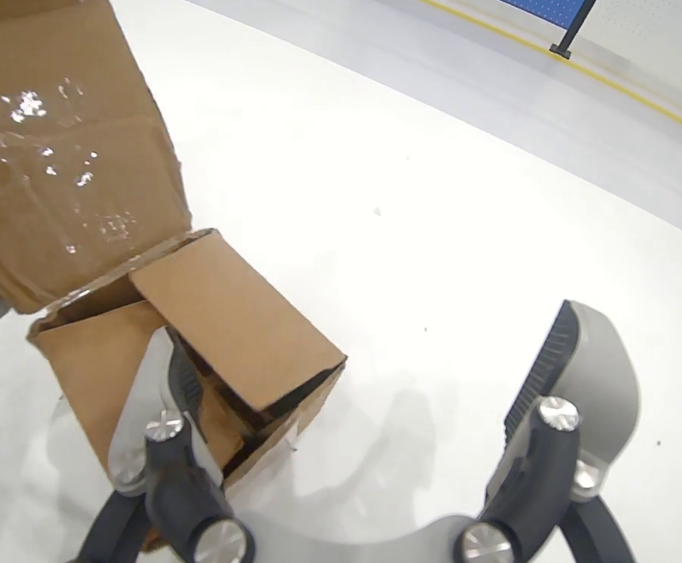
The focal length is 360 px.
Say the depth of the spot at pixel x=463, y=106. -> about 181.1 cm
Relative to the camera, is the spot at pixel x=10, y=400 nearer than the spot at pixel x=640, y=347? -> yep
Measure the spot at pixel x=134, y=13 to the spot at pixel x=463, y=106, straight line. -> about 174.6 cm
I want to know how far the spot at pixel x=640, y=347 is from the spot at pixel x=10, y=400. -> about 41.1 cm
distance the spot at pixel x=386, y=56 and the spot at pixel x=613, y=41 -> about 155.3 cm
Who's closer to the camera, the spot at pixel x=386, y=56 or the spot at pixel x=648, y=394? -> the spot at pixel x=648, y=394
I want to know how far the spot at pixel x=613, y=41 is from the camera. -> about 223.5 cm
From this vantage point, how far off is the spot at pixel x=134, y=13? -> about 40.1 cm
